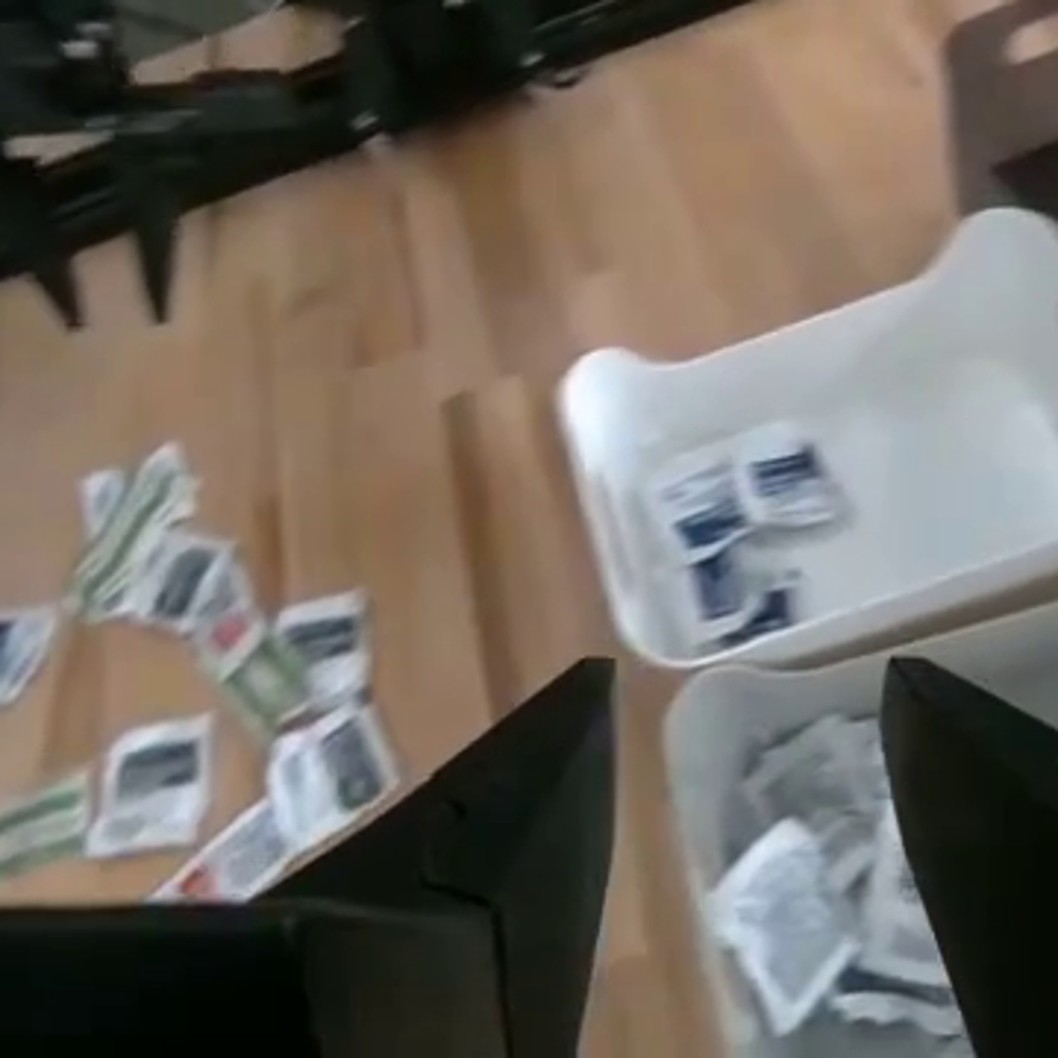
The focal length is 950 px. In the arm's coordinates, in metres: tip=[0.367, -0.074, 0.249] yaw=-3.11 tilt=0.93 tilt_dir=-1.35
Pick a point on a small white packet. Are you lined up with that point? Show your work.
Small white packet: at (157, 780)
Where the gripper would land if lowered vertically: (887, 955)
Gap right in the image ≈ -0.304 m
Gap up in the image ≈ 0.078 m
Image right, in the arm's axes = (cos(yaw), sin(yaw)) = (cos(-3.11), sin(-3.11)) = (-1.000, -0.032)
Image up, in the arm's axes = (-sin(yaw), cos(yaw)) = (0.032, -1.000)
Move = gap right · image right + gap up · image up = -0.304 · (-1.000, -0.032) + 0.078 · (0.032, -1.000) = (0.306, -0.068) m
Goal = tip + move = (0.367, -0.074) + (0.306, -0.068) = (0.673, -0.142) m
Distance to move = √(0.306² + (-0.068)²) = 0.313 m
Lined up (within 0.02 m)? 0.313 ≥ 0.02, so no
